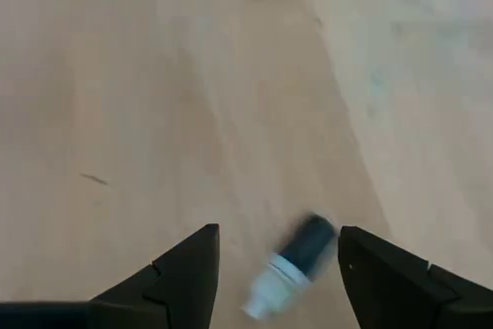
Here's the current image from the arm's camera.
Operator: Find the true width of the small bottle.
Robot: Something like 0.020 m.
